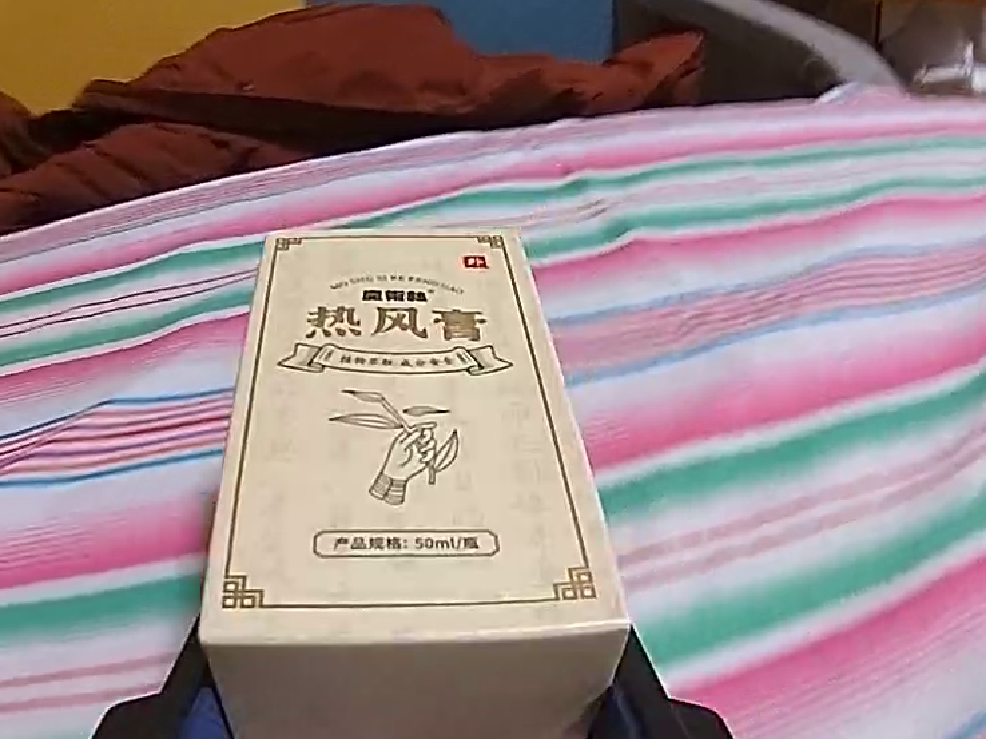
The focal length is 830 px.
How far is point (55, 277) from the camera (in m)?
0.336
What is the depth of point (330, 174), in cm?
38.3
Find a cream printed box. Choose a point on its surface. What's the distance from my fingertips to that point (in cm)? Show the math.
Where the fingertips would meet: pixel (415, 639), depth ≈ 12.9 cm
Cream printed box: pixel (410, 620), depth ≈ 9.3 cm
Forward = object depth - fingertip depth = 9.3 - 12.9 = -3.6 cm
Right of the fingertips ≈ -0.1 cm
Down from the fingertips ≈ -1.3 cm
Total distance = sqrt(forward^2 + right^2 + down^2) = sqrt((-3.6)^2 + (-0.1)^2 + (-1.3)^2) = 3.8 cm
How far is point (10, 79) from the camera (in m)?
0.800
